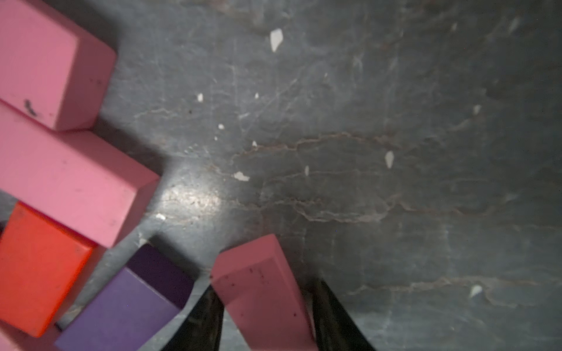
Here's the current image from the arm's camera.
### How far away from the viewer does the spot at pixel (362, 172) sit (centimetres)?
8 cm

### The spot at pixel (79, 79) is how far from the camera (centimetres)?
6 cm

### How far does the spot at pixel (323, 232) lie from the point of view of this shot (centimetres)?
9 cm

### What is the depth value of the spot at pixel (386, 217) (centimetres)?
8 cm

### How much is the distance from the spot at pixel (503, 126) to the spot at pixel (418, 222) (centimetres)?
4 cm

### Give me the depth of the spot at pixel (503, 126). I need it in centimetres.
7 cm

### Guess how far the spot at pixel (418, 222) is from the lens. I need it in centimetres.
8 cm

